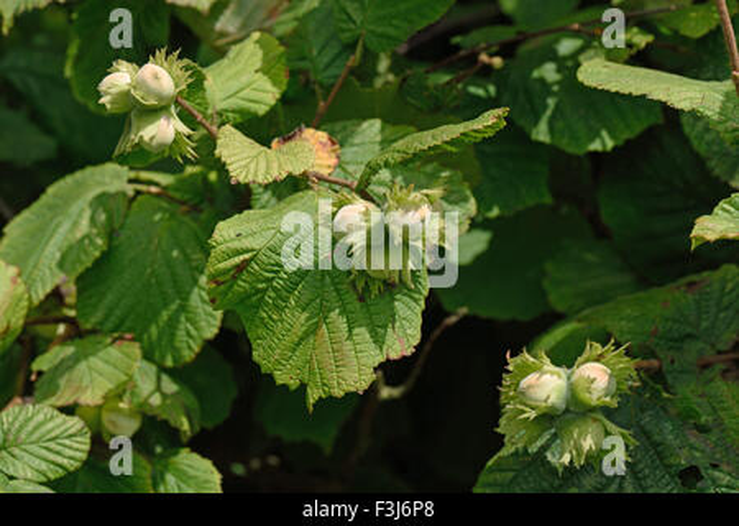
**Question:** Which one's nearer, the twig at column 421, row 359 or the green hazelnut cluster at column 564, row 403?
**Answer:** The green hazelnut cluster.

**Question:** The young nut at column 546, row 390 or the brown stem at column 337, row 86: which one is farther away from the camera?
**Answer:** The brown stem.

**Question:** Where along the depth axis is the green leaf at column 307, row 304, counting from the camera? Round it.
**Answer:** 40 centimeters.

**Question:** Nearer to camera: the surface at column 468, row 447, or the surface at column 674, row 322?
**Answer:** The surface at column 674, row 322.

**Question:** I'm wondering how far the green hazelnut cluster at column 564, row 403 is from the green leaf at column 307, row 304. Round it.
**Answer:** 8 centimeters.

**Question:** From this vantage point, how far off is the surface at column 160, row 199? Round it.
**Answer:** 48 centimeters.

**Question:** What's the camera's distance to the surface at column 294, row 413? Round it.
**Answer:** 54 centimeters.

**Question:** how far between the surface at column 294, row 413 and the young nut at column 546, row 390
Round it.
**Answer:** 18 centimeters.

